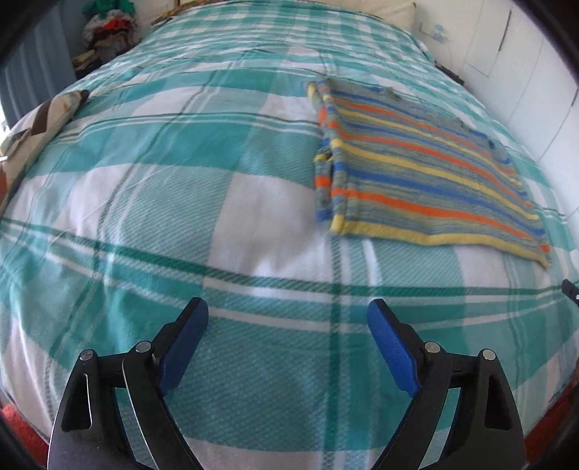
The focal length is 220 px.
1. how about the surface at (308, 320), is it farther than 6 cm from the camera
yes
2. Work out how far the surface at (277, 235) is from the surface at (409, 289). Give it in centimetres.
8.8 cm
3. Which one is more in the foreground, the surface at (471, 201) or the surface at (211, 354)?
the surface at (211, 354)
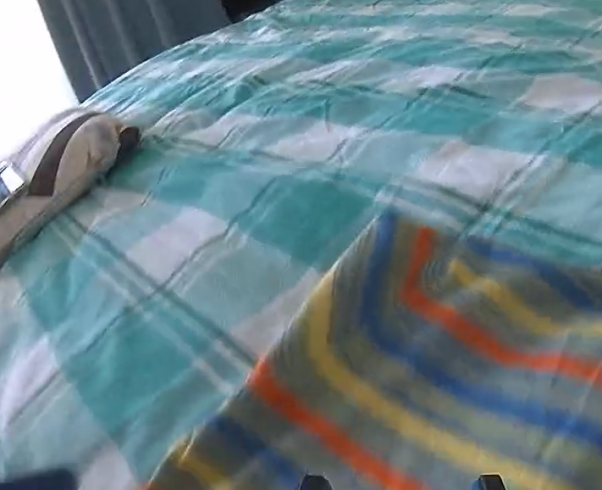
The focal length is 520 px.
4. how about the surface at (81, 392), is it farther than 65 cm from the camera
no
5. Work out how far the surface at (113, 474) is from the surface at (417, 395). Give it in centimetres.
17.8 cm
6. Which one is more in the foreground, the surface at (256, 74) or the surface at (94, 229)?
the surface at (94, 229)
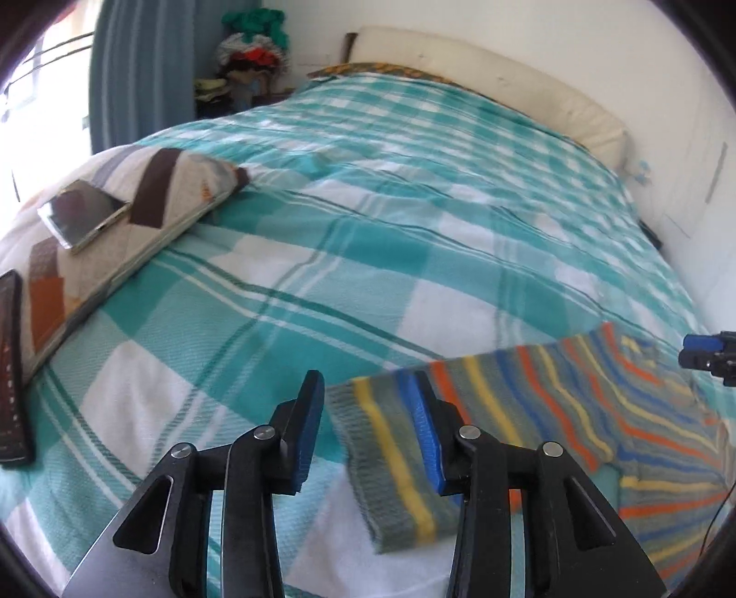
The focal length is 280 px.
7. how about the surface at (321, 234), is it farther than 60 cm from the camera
no
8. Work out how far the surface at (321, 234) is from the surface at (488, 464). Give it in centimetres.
24.9 cm
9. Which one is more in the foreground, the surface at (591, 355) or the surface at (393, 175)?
the surface at (591, 355)
